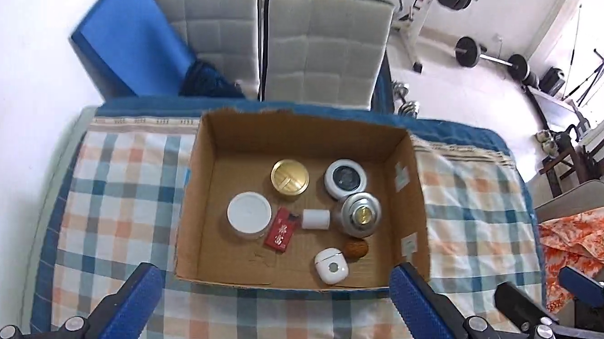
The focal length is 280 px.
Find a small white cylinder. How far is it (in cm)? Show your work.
Position in the image: (315, 219)
Endpoints: (302, 219), (330, 219)
Span in pixels = 330 - 302 = 28 px
Real span ≈ 4.6 cm
Depth = focal length × real span / span in pixels = 280 × 4.6 / 28 = 46.0 cm
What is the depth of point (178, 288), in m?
0.402
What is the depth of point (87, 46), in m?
0.508
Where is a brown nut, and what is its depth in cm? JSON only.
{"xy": [358, 250], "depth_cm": 41.1}
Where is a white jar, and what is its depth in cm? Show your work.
Position in the image: (248, 213)
Endpoints: (233, 197), (265, 229)
Span in pixels = √((265 - 233)² + (229 - 197)²) = 45 px
Real span ≈ 7.1 cm
Depth = focal length × real span / span in pixels = 280 × 7.1 / 45 = 44.2 cm
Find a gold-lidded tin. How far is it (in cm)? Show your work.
Position in the image: (289, 177)
Endpoints: (270, 178), (309, 178)
Span in pixels = 309 - 270 = 39 px
Real span ≈ 6.6 cm
Depth = focal length × real span / span in pixels = 280 × 6.6 / 39 = 47.4 cm
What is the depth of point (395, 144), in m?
0.462
